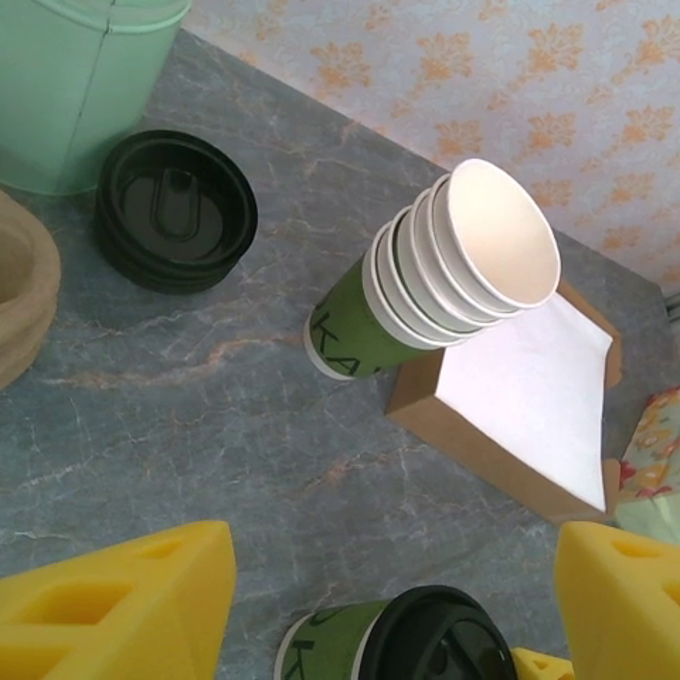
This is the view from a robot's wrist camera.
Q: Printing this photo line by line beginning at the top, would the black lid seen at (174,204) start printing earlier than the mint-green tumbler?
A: no
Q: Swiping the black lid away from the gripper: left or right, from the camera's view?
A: left
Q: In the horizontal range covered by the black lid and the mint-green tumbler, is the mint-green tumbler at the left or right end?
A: left
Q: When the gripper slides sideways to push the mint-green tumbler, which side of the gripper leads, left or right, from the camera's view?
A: left
